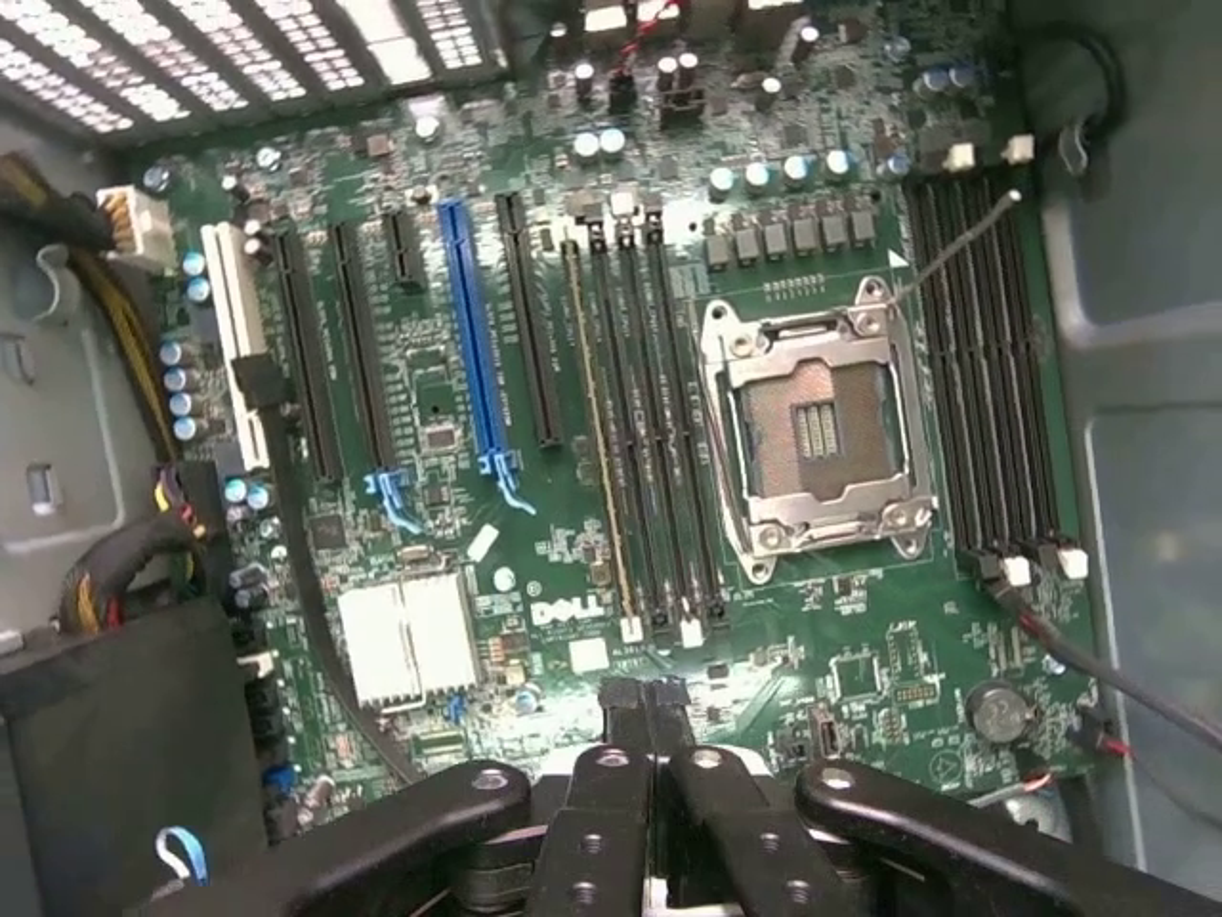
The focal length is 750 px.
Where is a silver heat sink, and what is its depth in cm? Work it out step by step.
Location: (409, 639)
Edge pixels: (348, 651), (471, 623)
Size in pixels = √((471 - 348)² + (651 - 623)²) = 126 px
True size ≈ 4.5 cm
Distance = focal length × true size / size in pixels = 750 × 4.5 / 126 = 26.8 cm
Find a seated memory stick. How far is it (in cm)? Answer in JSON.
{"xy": [600, 442], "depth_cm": 26.9}
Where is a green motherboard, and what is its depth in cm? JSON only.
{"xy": [476, 554], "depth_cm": 27.6}
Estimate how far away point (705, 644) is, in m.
0.277
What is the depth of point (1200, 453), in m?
0.215
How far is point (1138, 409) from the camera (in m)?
0.237
